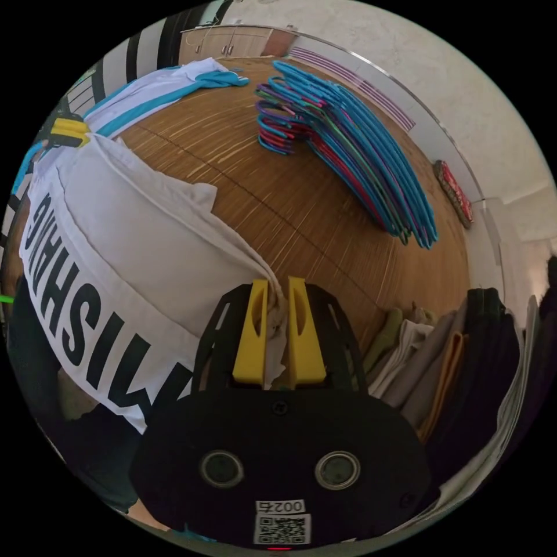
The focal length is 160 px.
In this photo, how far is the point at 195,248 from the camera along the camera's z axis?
0.16 metres

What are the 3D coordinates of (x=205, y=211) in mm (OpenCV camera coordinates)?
(-85, -79, 164)

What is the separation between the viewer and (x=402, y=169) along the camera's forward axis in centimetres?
15.6

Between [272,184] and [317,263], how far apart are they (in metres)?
0.14

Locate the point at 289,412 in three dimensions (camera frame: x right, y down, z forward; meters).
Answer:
(0.003, 0.042, 0.042)

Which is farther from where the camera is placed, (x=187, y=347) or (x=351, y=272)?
(x=351, y=272)

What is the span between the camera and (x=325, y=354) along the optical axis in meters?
0.07

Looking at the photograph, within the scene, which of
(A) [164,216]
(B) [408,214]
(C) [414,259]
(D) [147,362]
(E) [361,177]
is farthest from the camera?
(C) [414,259]

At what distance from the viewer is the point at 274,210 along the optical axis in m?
0.21

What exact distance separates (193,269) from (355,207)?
0.30 m

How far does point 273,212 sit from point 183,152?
0.18 metres

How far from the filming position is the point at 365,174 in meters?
0.20

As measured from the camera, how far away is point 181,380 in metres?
0.13

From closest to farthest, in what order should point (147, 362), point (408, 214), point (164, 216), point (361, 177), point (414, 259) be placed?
1. point (147, 362)
2. point (164, 216)
3. point (408, 214)
4. point (361, 177)
5. point (414, 259)

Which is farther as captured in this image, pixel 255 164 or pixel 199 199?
pixel 255 164

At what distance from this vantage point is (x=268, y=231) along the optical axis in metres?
0.21

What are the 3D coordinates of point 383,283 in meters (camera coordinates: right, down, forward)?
(0.195, 0.004, 0.273)

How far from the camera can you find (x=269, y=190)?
8.59 inches

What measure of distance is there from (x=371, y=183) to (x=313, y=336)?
25.8cm

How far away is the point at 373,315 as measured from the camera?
25.2 cm

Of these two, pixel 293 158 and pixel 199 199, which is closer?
pixel 199 199

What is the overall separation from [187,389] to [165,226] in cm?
17.5

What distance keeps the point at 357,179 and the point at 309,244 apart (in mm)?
158
